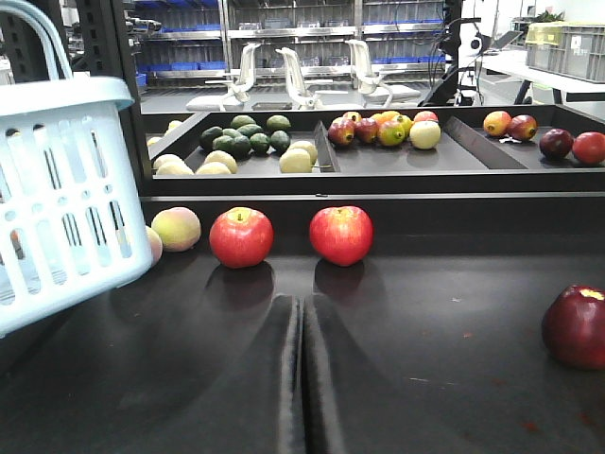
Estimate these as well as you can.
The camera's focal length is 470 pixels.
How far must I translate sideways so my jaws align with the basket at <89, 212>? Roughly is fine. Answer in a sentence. The arm's lateral step to align the jaws with the basket at <89, 212> is 17 cm left.
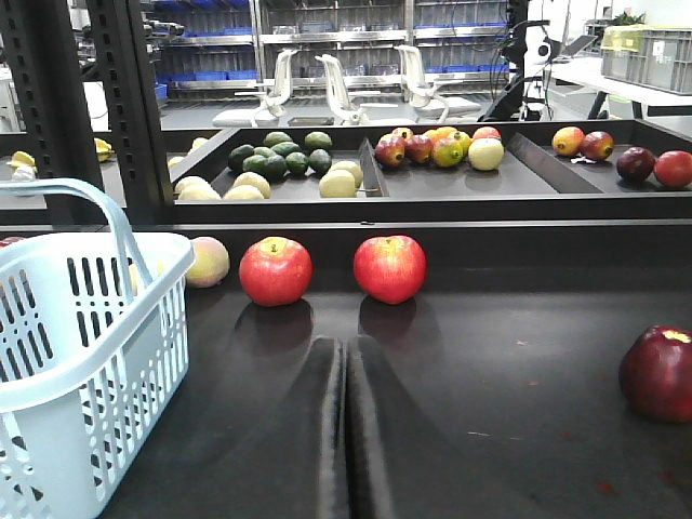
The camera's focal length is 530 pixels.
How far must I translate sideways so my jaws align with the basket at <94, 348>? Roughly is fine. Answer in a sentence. The arm's lateral step to align the jaws with the basket at <94, 348> is 17 cm left.
